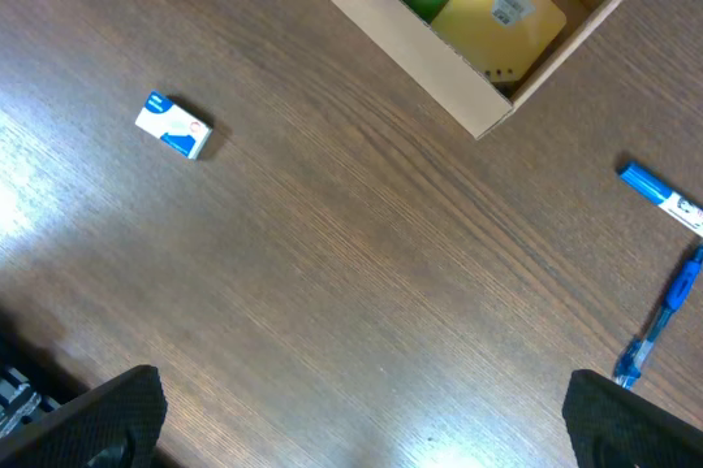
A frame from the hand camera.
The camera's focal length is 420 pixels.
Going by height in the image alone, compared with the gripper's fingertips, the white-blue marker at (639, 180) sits higher.
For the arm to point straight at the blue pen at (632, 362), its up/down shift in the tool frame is 16cm down.
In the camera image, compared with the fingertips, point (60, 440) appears lower.
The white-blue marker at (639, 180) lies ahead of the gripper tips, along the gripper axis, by 24cm.
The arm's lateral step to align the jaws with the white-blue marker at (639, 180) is 21cm to the right.
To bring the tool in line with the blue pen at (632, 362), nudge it right.
